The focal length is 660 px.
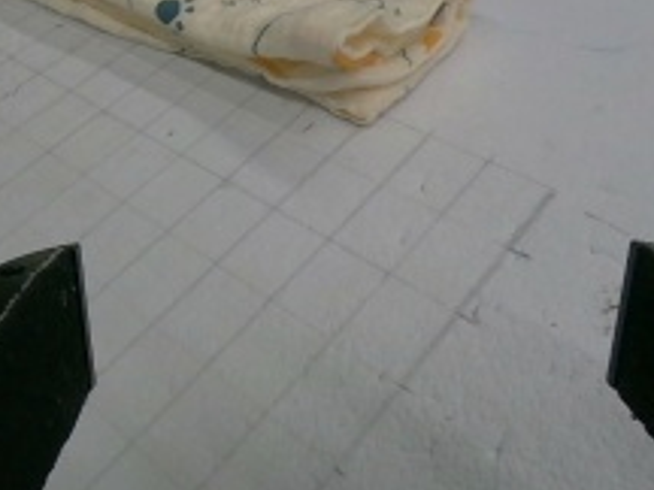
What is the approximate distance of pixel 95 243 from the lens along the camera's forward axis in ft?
0.59

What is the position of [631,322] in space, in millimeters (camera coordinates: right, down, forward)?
(44, 11, 99)

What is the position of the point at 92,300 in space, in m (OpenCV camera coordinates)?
(-0.061, 0.015, 0.168)

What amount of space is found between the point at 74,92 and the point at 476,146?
0.14 meters

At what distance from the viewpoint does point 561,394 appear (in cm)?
14.2

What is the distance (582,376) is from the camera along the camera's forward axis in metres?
0.14

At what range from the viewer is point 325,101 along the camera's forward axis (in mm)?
202

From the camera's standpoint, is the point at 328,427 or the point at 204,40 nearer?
the point at 328,427

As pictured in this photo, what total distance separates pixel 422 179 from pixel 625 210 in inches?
2.03

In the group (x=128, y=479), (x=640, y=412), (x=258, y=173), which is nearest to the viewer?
(x=640, y=412)

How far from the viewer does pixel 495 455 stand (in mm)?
135

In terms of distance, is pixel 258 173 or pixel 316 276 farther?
pixel 258 173

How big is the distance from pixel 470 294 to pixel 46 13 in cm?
20.8

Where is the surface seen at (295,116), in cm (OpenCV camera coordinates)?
(-1.0, -4.0, 20.6)

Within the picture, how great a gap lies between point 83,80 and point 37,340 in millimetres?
169

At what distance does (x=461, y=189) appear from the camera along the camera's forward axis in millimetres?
181

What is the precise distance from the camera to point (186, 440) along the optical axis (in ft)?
0.47

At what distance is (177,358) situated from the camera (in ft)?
0.51

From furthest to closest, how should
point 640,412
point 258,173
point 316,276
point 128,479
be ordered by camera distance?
point 258,173 → point 316,276 → point 128,479 → point 640,412

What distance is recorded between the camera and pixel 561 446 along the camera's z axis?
135 mm

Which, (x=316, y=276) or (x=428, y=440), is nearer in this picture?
(x=428, y=440)

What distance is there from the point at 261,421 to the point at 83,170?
103mm
